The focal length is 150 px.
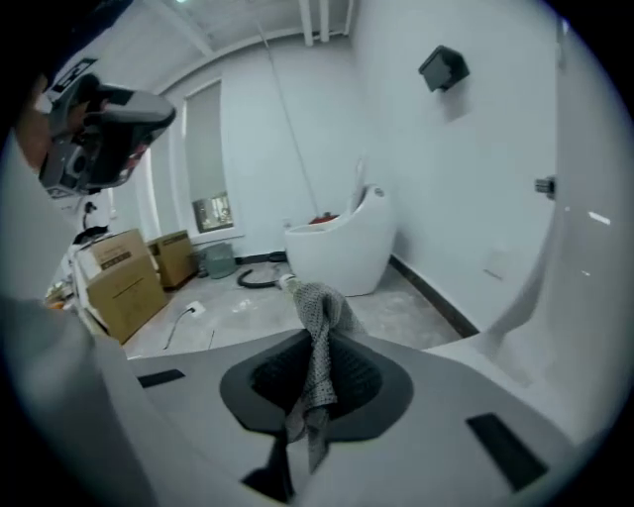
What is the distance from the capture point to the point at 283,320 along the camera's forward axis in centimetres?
77.2

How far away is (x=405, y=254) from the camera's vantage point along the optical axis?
3.283 ft

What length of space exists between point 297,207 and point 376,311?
125.9 cm

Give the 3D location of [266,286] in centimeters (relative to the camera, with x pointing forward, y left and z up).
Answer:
(113.4, 42.0, -24.0)

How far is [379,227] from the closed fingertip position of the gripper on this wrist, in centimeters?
69.3

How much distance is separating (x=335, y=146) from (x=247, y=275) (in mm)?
1573

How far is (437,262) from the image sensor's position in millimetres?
668

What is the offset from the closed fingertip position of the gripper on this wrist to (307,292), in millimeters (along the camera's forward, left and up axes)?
(0, 2, 27)

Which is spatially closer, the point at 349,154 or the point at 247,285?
the point at 247,285

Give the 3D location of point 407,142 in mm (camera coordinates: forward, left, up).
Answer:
(721, -540, 709)

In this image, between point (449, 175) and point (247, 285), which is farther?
point (247, 285)

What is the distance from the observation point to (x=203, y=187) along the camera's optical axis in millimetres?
1632

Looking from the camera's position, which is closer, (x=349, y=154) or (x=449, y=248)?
(x=449, y=248)

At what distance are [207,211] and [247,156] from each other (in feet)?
3.12

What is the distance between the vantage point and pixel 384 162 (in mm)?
1096

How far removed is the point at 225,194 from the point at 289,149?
3.263 feet

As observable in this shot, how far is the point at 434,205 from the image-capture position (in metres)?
0.64

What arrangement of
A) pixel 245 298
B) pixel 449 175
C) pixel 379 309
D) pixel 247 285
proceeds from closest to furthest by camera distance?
pixel 449 175 → pixel 379 309 → pixel 245 298 → pixel 247 285

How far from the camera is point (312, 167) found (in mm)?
1407

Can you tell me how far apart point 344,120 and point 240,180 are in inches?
51.25

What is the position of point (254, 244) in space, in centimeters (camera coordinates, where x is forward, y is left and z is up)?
(169.3, 78.6, 14.4)

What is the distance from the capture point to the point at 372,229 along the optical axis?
0.70m

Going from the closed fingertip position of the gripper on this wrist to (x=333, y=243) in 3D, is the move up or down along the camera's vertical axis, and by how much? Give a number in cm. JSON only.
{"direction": "up", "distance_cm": 11.9}

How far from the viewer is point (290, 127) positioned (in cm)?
128.4

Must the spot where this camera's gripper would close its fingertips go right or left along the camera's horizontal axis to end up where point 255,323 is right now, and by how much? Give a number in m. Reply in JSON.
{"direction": "left", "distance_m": 0.356}

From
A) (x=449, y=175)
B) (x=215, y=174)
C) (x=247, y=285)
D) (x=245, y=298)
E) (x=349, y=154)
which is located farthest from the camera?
(x=215, y=174)

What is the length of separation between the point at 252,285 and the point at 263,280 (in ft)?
0.43
